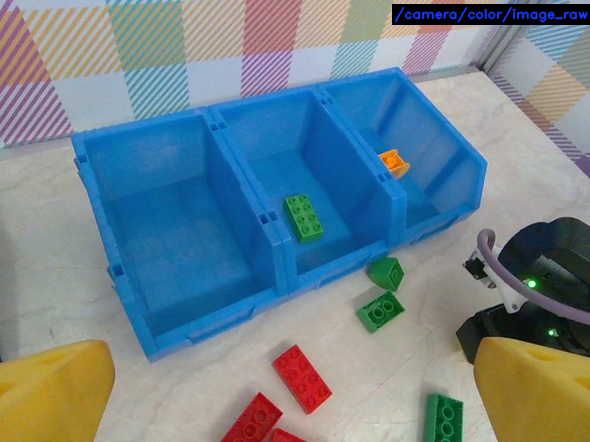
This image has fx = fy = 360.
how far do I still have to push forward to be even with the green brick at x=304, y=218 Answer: 14.4 inches
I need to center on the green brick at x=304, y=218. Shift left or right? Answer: right
